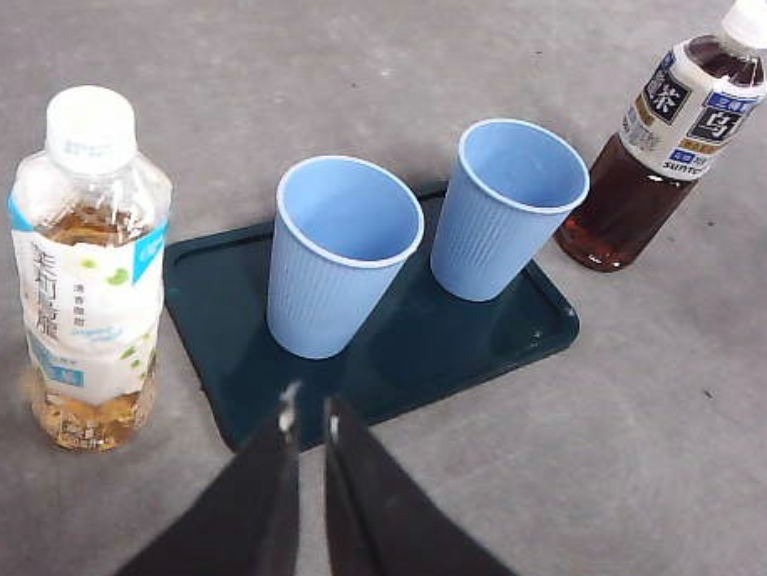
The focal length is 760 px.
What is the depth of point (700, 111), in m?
0.463
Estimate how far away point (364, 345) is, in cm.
48.9
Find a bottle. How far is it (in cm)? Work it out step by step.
Location: (91, 201)
Opposite edges: (17, 262), (161, 273)
Size in the image = √((161 − 17)² + (273 − 262)²) = 144 px
True size ≈ 5.6 cm
Depth = focal length × true size ÷ size in the image = 760 × 5.6 ÷ 144 = 29.6 cm
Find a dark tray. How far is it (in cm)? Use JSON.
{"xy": [429, 344], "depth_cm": 50.2}
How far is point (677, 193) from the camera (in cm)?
52.0
